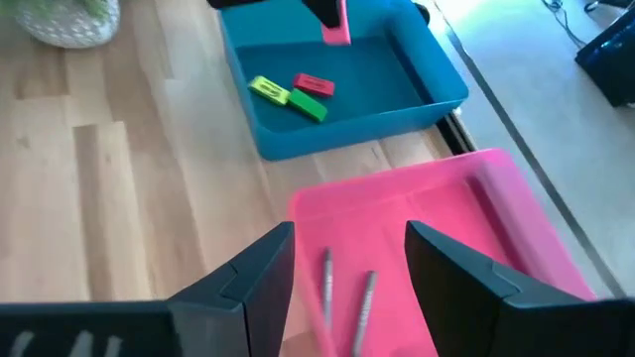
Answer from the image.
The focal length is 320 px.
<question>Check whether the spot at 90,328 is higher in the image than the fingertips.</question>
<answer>no</answer>
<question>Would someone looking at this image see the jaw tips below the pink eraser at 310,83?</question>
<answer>yes</answer>
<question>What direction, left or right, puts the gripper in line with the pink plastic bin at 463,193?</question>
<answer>right</answer>
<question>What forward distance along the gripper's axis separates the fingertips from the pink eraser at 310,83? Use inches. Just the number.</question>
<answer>12.5</answer>
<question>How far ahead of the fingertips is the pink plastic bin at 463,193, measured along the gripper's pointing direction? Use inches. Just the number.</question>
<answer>10.7</answer>
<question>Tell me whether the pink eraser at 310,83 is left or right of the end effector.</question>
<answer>left</answer>
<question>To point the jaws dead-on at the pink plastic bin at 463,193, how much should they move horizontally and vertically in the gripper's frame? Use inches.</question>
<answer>6.4 right, 4.0 down</answer>
